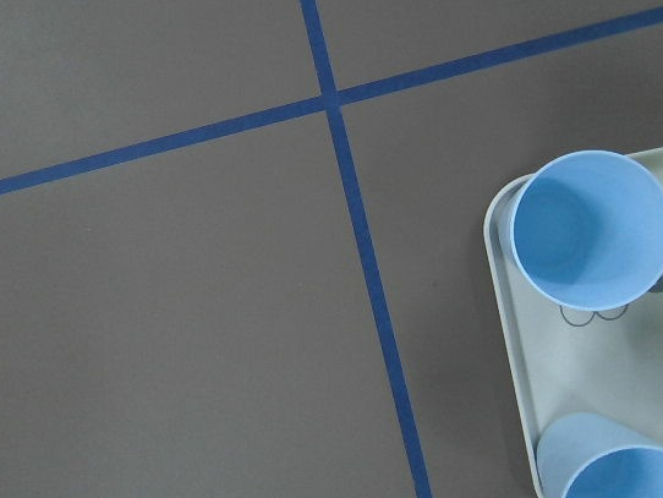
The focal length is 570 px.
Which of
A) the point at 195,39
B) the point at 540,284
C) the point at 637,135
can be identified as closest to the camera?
the point at 540,284

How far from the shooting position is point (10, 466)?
39.9 centimetres

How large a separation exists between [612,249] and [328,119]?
18.8 cm

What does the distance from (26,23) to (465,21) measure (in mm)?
298

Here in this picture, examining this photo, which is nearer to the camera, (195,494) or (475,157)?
(475,157)

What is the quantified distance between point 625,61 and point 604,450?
0.759ft

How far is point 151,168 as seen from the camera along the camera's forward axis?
0.382 metres

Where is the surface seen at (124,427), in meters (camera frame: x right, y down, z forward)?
(-0.142, 0.122, 0.390)

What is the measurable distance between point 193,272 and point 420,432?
0.182 metres

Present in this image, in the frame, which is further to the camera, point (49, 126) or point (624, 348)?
point (49, 126)

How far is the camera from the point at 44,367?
0.394 metres

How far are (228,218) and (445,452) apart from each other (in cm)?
20.8

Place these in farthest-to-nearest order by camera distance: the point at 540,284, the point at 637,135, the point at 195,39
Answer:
the point at 195,39 > the point at 637,135 > the point at 540,284

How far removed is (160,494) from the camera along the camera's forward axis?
1.275ft

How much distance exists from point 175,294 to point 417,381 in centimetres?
17.0

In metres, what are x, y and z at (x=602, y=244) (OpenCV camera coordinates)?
(0.159, -0.003, 0.337)

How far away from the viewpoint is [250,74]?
0.374 meters

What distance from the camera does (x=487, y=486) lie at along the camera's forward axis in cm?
36.8

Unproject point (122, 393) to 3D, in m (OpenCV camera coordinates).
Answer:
(-0.143, 0.099, 0.389)

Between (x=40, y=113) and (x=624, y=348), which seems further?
(x=40, y=113)

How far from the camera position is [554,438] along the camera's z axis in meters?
0.339

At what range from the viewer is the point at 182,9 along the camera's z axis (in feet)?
1.235

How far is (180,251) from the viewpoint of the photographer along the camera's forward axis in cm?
38.2
